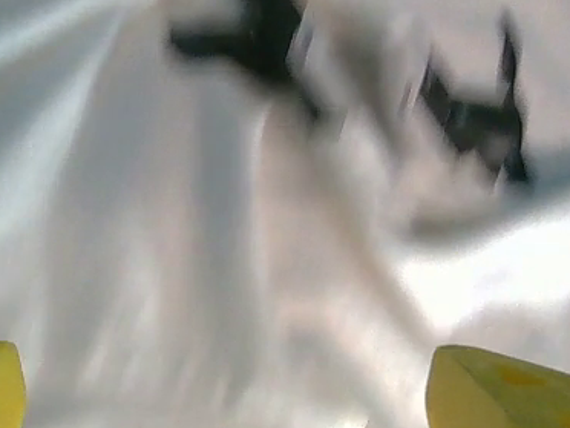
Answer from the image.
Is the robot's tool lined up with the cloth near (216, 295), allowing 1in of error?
No.

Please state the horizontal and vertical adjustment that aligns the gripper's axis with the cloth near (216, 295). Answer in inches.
Go 0.1in left and 2.0in down.

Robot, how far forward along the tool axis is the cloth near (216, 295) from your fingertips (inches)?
I'd say 3.2in.

